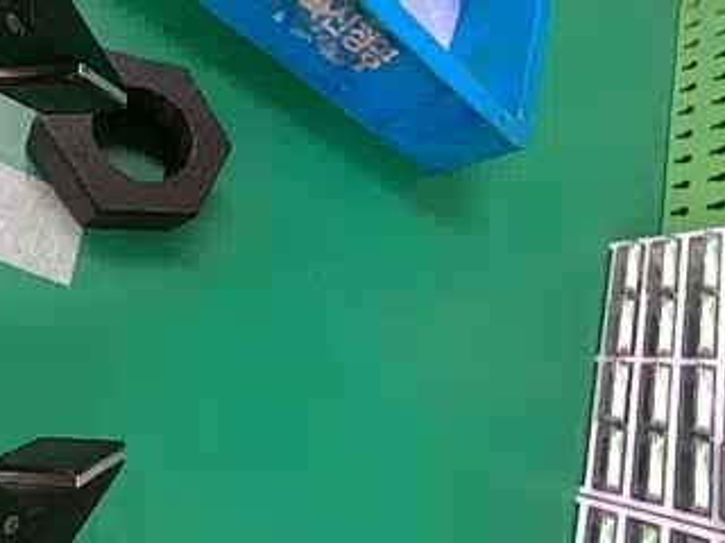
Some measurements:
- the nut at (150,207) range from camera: 24.9 centimeters
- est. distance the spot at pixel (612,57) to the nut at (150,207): 73.8 centimeters
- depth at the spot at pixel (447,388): 45.1 centimeters
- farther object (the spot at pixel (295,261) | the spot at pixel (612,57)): the spot at pixel (612,57)
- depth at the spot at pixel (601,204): 66.7 centimeters
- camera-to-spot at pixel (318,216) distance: 37.9 centimeters
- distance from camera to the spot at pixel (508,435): 50.1 centimeters
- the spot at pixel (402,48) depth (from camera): 33.1 centimeters
